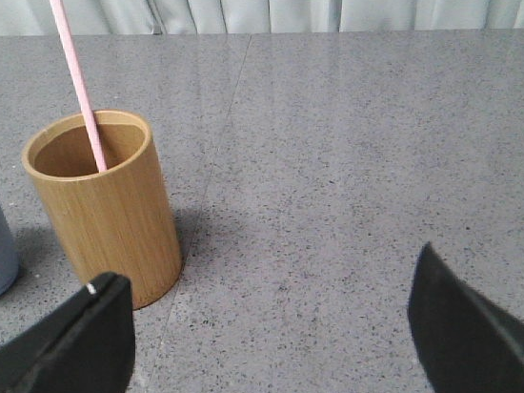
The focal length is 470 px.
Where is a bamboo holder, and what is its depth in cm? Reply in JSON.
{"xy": [110, 216], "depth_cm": 30.1}
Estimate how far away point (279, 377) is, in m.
0.31
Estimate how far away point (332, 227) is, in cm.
41.3
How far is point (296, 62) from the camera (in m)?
0.66
